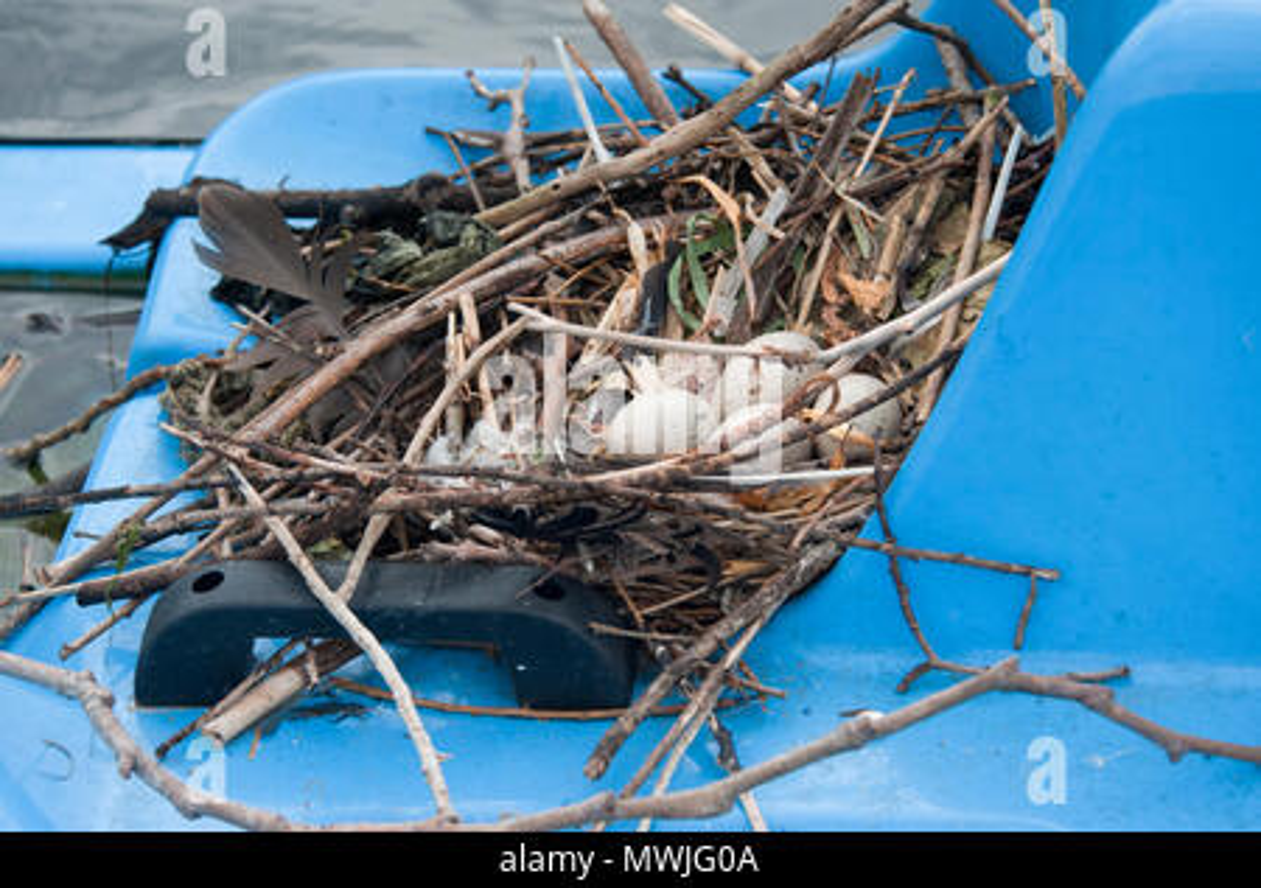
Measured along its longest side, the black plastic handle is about 22cm.
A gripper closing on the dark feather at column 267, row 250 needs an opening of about 4cm.
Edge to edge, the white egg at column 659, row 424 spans 3cm.
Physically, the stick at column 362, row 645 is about 17cm in length.
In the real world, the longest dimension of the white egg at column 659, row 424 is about 5cm.
